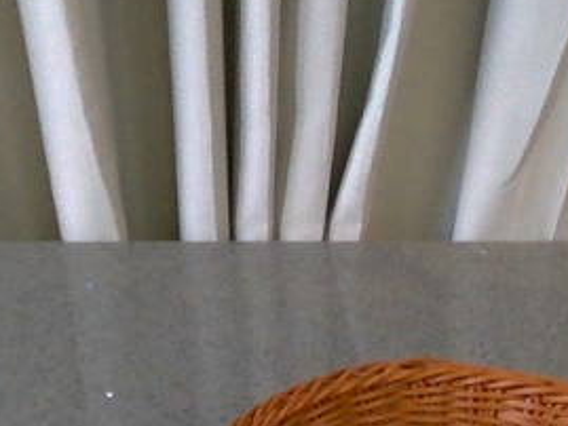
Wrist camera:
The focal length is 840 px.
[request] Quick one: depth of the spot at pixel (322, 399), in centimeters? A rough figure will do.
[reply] 39cm.
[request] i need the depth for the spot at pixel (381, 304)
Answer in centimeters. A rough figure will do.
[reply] 59cm.
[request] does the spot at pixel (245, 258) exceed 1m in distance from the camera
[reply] Nope.
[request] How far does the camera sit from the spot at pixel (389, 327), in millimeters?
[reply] 564mm.
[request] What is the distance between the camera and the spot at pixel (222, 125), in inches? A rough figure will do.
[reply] 25in.
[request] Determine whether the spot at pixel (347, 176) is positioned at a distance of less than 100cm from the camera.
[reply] Yep.
